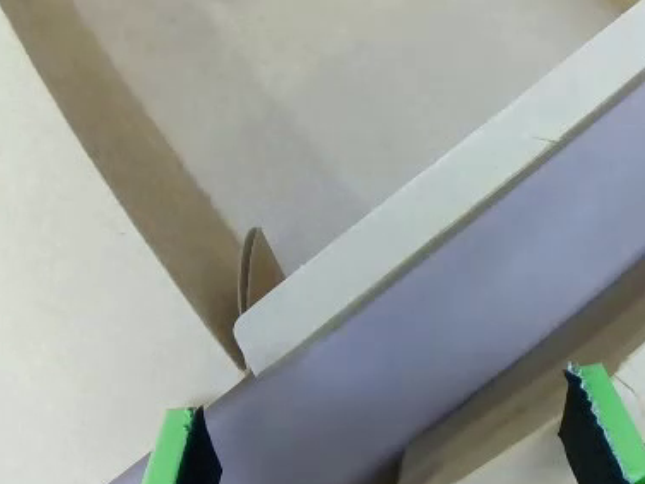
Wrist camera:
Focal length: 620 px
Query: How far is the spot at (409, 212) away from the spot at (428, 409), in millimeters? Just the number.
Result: 108
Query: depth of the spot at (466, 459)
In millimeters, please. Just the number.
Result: 163
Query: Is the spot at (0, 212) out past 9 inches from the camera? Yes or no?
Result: no
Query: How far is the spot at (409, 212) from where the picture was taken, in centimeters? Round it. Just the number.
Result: 15
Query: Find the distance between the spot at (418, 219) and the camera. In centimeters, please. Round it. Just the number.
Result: 15
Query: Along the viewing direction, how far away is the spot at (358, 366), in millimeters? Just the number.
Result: 236
